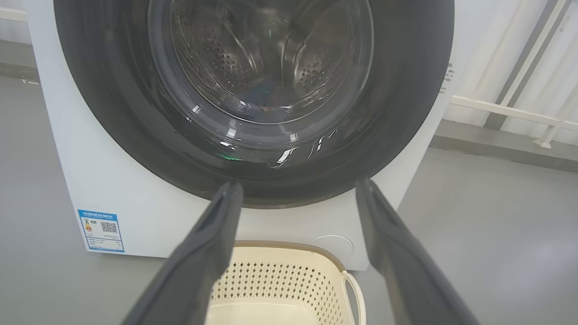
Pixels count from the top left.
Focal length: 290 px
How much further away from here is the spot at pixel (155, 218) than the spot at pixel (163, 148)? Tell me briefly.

Around 12.5 centimeters deeper.

